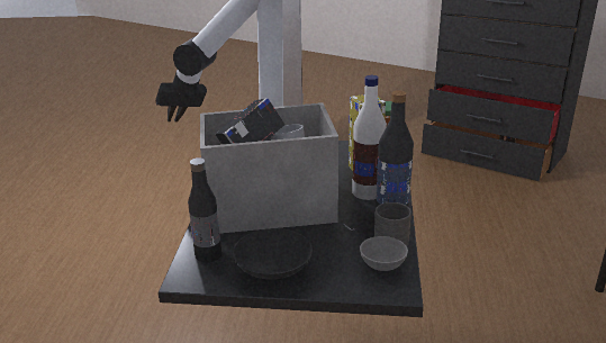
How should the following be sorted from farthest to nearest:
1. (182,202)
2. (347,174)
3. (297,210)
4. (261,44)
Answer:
(182,202) → (347,174) → (261,44) → (297,210)

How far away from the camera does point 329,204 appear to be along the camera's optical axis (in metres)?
1.46

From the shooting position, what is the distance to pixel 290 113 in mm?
1544

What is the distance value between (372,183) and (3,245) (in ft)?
5.77

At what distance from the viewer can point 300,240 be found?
4.471 ft

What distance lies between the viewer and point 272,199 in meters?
1.43

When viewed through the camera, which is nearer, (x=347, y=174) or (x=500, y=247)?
(x=347, y=174)

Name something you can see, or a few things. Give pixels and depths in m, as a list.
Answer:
- bowl (383, 252): 1.356 m
- box (252, 124): 1.419 m
- bottle (204, 215): 1.293 m

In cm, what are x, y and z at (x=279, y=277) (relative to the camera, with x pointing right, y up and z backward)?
(-4.7, -21.1, -125.3)

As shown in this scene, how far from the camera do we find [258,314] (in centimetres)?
214.5

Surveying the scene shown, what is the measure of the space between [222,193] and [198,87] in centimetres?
43.7

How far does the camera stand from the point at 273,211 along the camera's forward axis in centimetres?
144.4

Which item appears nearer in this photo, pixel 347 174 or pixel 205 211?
pixel 205 211

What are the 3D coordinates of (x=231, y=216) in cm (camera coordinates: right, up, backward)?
(-16.5, -10.3, -143.3)

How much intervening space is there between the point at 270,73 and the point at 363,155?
314 millimetres

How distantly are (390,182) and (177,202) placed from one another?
5.252 ft

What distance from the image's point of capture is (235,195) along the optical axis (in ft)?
4.62

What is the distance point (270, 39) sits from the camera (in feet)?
5.08
